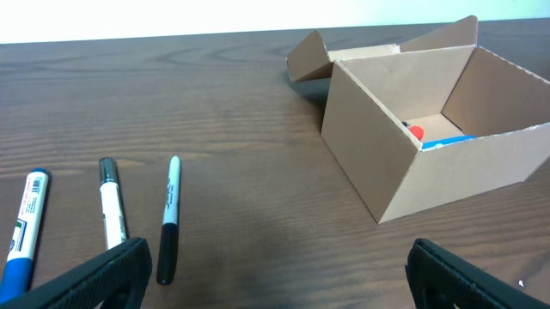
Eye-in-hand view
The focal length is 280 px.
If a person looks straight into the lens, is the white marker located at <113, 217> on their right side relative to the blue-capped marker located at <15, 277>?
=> no
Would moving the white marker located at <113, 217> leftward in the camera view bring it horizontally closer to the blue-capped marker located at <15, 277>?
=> yes
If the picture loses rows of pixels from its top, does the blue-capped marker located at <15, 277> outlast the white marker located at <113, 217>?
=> yes
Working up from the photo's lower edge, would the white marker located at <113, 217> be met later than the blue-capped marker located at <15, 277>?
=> yes
